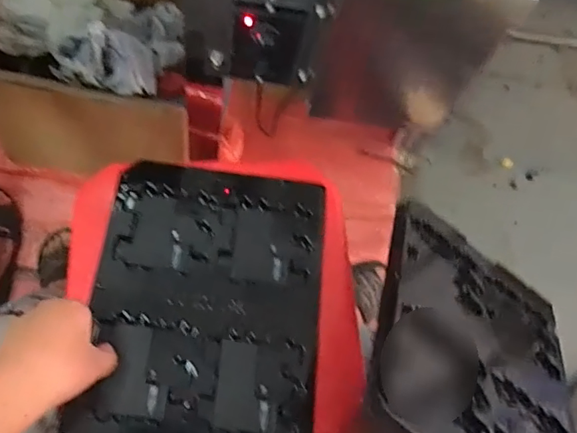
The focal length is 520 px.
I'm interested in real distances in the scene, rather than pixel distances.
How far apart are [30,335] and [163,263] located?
0.163 meters

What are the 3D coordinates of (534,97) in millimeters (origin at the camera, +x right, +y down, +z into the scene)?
(584, -287, 1348)

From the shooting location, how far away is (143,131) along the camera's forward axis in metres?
0.860

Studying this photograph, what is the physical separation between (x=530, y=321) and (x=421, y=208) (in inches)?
6.24

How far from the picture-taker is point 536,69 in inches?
52.93

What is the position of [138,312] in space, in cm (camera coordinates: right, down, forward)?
(-13.9, 8.8, 45.9)

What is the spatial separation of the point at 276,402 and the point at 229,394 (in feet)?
0.144

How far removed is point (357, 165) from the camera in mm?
1173

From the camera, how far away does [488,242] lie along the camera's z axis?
1275mm

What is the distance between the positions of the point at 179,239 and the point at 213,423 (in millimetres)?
175

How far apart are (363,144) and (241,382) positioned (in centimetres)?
78.8

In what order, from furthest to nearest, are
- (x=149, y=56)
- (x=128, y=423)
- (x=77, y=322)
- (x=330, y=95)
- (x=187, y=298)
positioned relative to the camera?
(x=149, y=56)
(x=330, y=95)
(x=187, y=298)
(x=128, y=423)
(x=77, y=322)

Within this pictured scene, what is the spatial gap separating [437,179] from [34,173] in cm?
90.7

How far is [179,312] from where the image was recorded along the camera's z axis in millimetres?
474

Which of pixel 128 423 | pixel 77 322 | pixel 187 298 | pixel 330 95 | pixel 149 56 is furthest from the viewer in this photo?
pixel 149 56

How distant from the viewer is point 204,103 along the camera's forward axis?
1.777 feet

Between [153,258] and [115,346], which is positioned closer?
[115,346]

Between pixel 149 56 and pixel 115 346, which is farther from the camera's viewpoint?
pixel 149 56

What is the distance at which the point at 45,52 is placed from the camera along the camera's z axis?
86.1cm

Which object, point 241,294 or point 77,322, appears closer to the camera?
point 77,322

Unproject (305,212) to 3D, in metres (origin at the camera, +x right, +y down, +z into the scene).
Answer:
(0.014, -0.003, 0.544)

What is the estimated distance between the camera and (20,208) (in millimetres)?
1045

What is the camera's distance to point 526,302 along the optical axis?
60.1 cm
